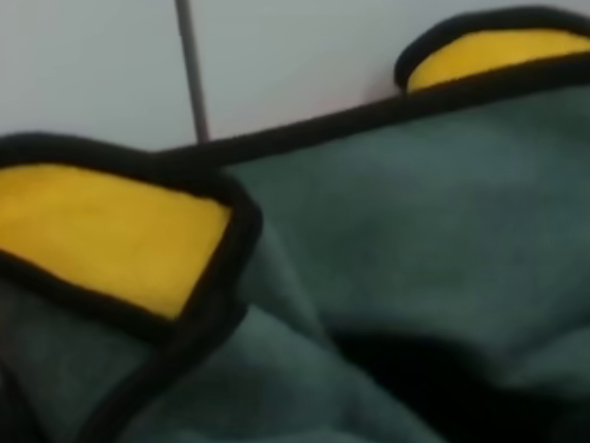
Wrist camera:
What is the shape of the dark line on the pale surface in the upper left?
Thin and nearly straight
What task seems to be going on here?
It looks like a cloth is being handled, perhaps to fold or spread it out.
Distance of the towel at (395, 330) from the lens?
~35.1 cm.
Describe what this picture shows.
A grey-green cloth with black edging and a yellow underside lies partly folded on a pale surface with a thin dark line across it.
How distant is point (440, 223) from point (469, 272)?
~2.0 cm.
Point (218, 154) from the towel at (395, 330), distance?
~8.9 cm.
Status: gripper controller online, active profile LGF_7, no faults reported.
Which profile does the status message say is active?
The active profile is LGF_7.
